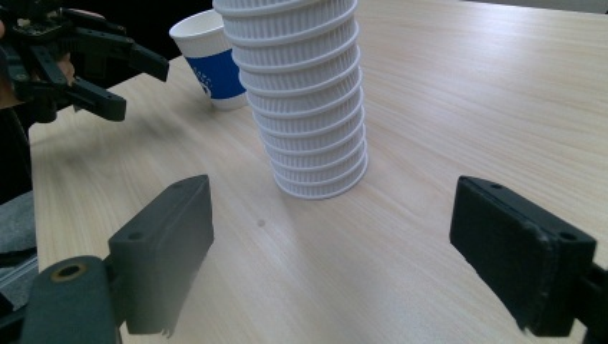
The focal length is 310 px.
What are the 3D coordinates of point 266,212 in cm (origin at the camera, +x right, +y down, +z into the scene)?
(-2.8, 3.1, 23.5)

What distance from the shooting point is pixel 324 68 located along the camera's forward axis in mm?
169

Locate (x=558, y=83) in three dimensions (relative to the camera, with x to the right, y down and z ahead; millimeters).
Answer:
(229, -79, 277)

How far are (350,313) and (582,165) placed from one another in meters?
0.187

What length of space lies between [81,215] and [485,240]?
317 mm

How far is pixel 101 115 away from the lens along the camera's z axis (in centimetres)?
25.4

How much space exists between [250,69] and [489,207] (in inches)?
5.46

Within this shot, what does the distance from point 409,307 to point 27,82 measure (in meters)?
0.301

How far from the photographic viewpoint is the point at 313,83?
0.568 feet

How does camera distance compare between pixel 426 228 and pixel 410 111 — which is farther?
pixel 410 111

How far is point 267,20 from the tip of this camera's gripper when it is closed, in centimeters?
9.3

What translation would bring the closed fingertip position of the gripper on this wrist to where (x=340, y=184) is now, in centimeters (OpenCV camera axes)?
(1.8, 0.3, 11.5)

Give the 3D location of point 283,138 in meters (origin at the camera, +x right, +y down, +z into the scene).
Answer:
(-0.013, -0.021, 0.201)

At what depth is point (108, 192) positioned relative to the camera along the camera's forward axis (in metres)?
0.294

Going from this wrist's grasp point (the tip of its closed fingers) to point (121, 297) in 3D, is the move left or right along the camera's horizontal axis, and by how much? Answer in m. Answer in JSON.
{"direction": "left", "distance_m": 0.048}

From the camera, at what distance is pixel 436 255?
18.4cm

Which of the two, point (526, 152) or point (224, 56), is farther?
point (224, 56)

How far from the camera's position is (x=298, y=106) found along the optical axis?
0.599ft

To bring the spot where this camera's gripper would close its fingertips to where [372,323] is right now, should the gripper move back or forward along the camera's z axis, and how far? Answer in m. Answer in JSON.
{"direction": "forward", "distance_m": 0.052}

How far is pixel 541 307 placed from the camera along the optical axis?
0.209 ft

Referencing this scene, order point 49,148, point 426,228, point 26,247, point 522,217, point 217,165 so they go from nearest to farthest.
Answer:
point 522,217
point 426,228
point 217,165
point 49,148
point 26,247

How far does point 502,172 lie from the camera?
218 millimetres

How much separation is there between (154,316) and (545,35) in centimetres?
44.6

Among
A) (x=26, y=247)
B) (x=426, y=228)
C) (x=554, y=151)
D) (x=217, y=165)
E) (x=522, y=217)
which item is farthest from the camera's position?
(x=26, y=247)

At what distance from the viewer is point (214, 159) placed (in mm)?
295

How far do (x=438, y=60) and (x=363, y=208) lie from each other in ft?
0.734

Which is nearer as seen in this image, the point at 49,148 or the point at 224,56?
the point at 224,56
